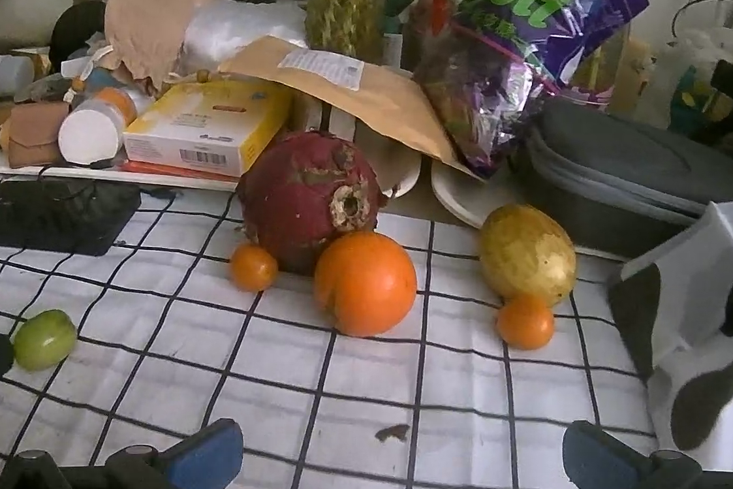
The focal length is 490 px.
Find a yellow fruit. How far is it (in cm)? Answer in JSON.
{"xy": [525, 250], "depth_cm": 26.1}
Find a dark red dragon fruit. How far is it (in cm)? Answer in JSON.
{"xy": [311, 188], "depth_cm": 23.4}
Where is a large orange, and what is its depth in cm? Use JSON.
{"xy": [365, 283], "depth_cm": 22.7}
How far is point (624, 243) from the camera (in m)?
0.291
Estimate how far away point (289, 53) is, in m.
0.326
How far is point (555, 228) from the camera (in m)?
0.269
